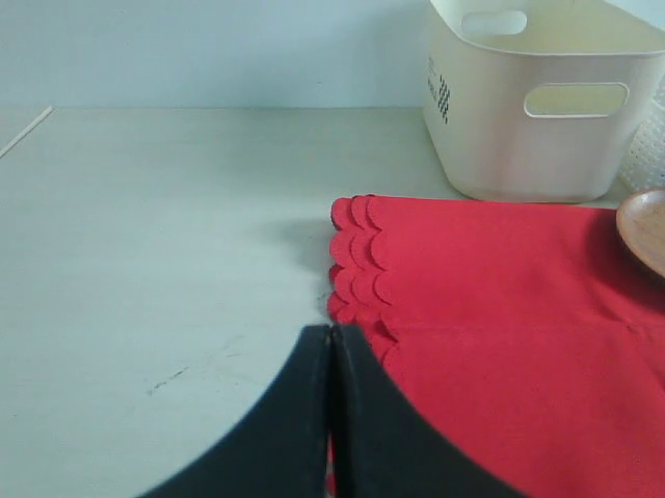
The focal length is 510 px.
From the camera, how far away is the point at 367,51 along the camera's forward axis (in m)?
0.623

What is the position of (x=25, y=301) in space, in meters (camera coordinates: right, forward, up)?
(-0.224, 0.379, -0.055)

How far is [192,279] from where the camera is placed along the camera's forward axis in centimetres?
39.6

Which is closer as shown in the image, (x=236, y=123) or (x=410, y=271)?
(x=410, y=271)

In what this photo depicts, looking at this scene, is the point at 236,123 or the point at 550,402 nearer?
the point at 550,402

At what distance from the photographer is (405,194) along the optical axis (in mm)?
493

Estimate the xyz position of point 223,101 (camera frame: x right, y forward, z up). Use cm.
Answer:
(-13.8, 66.1, 16.1)

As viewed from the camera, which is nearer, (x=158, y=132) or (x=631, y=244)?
(x=631, y=244)

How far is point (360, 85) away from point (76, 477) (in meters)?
0.517

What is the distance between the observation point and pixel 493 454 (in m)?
0.274

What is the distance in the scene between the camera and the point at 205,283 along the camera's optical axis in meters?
0.392

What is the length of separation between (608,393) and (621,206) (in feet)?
0.635

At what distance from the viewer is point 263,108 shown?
665 mm

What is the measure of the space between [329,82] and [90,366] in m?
0.443

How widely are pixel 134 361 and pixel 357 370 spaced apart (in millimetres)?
280

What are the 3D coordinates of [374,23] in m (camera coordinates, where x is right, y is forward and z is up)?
(0.051, 0.603, 0.238)

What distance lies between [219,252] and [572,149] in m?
0.308

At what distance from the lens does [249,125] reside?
0.625 meters

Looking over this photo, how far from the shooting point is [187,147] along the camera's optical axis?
22.73 inches

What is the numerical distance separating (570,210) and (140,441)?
0.374 meters

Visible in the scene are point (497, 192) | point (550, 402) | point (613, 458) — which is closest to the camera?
point (613, 458)

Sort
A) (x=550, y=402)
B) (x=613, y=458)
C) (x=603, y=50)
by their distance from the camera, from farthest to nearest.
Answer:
(x=603, y=50), (x=550, y=402), (x=613, y=458)

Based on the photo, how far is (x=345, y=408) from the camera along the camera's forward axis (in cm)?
8.4
